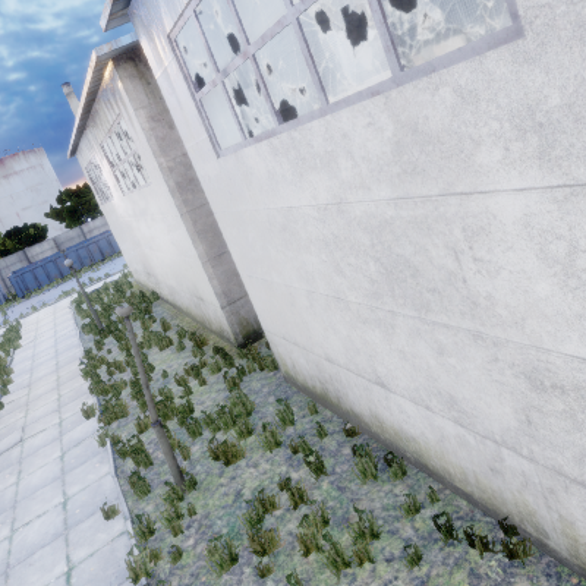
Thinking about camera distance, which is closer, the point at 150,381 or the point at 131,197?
the point at 150,381

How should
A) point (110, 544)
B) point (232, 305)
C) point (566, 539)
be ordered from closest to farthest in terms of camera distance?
point (566, 539) → point (110, 544) → point (232, 305)

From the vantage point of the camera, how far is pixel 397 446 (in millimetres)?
7168

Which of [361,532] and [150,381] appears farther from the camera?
[150,381]

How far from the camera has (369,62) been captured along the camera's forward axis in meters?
10.2

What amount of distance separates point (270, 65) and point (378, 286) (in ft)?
19.6

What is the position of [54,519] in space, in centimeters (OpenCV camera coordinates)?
(-442, 410, 893)

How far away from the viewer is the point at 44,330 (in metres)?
24.4

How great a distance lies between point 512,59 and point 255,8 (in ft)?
24.2

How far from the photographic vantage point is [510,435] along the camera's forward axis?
487cm

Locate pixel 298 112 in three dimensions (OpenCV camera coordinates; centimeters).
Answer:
(9, -384, 950)

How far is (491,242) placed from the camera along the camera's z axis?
379cm

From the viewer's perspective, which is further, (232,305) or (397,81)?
(232,305)

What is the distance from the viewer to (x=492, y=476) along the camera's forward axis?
5.49 meters

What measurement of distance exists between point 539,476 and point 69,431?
10.9 meters

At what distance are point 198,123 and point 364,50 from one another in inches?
190

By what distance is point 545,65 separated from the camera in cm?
273

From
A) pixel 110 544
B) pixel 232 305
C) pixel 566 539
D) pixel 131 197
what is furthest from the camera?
pixel 131 197

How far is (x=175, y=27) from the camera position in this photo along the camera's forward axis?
6.62 m

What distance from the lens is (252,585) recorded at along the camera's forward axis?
20.5 ft

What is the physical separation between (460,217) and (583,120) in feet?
4.12

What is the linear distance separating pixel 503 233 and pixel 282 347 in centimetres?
632

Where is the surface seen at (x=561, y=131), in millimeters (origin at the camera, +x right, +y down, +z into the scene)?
(1622, -1000, 2879)
